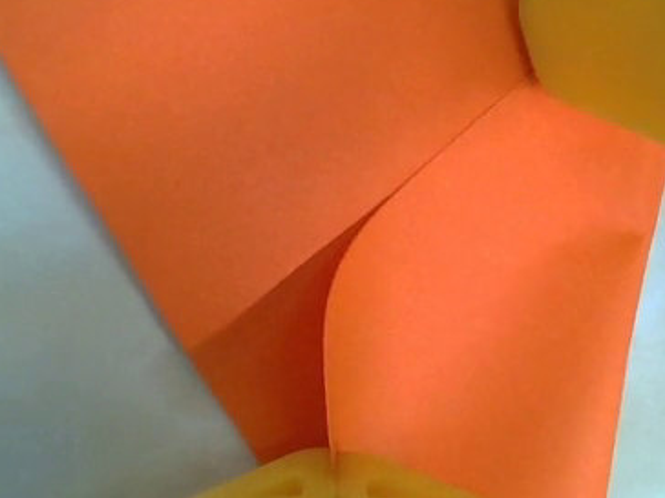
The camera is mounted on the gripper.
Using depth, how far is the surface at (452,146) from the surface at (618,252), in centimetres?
3.0
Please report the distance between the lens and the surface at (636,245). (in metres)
0.104
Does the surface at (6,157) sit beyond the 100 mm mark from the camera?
no
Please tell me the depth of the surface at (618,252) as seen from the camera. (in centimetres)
10.3
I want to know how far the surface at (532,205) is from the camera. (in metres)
0.098
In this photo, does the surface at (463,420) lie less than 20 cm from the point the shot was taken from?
yes
